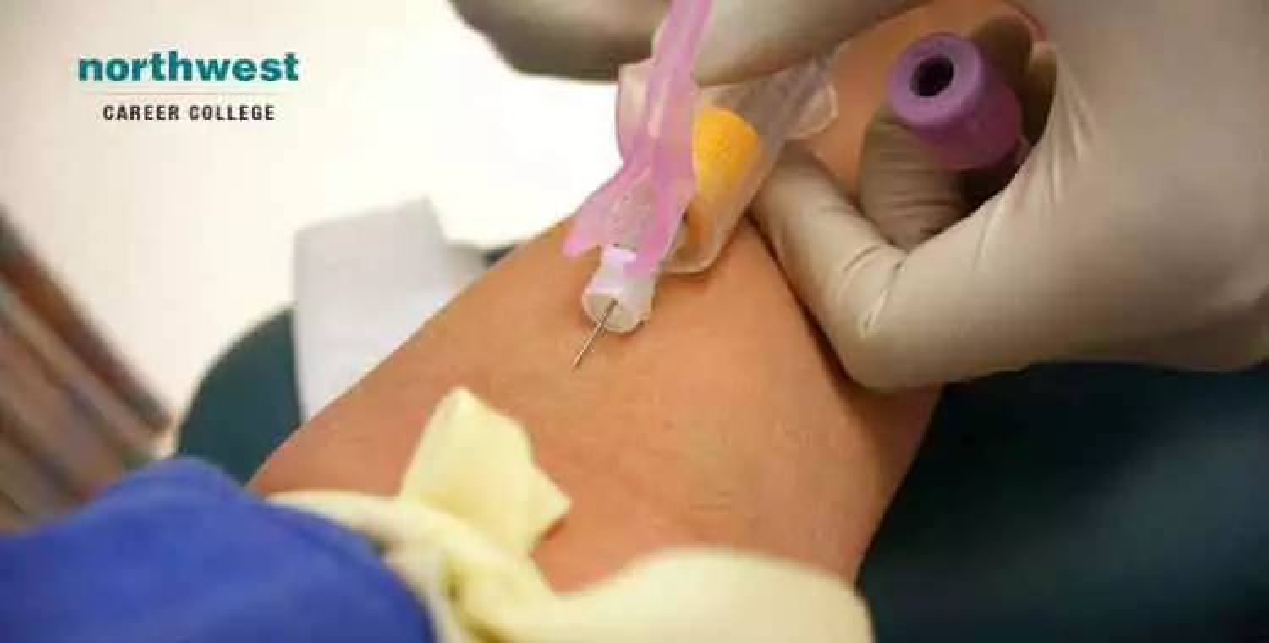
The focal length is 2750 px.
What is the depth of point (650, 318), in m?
0.381
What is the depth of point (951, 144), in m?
0.396
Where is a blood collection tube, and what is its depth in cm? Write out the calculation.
Location: (956, 104)
Edges: (906, 49), (1016, 166)
Span in the image = sqrt((1016 - 906)^2 + (166 - 49)^2) = 161 px
True span: about 2.3 cm
Distance = focal length * true span / span in the image = 2750 * 2.3 / 161 = 39.3 cm
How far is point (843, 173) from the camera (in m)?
0.418
